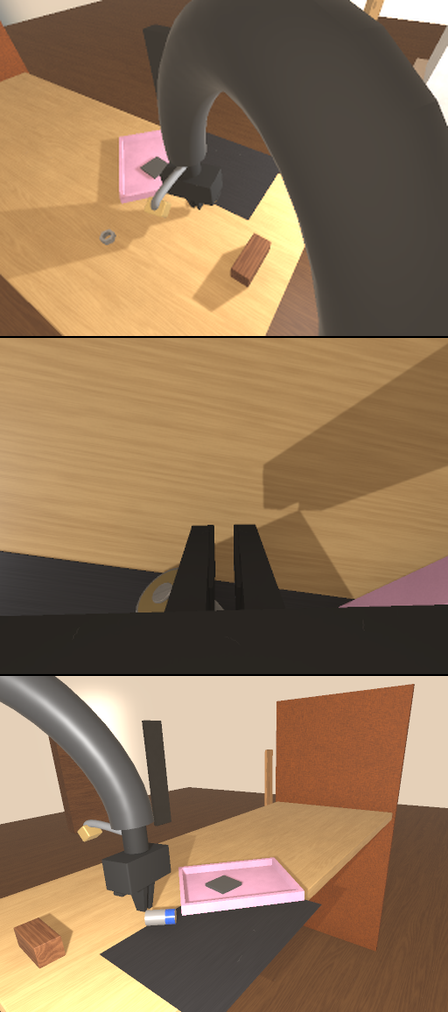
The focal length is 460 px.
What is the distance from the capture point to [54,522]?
0.565ft

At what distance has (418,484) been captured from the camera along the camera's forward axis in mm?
158

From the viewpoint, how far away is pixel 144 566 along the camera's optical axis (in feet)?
0.605

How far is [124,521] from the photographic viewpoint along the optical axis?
0.171 meters

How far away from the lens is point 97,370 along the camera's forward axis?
137 millimetres

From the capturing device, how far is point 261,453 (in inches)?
6.01

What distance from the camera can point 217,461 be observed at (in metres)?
0.155

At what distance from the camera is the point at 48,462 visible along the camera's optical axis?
0.157m

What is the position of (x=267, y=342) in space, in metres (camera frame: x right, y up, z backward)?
(0.013, 0.048, -0.131)

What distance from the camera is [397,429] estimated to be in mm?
146
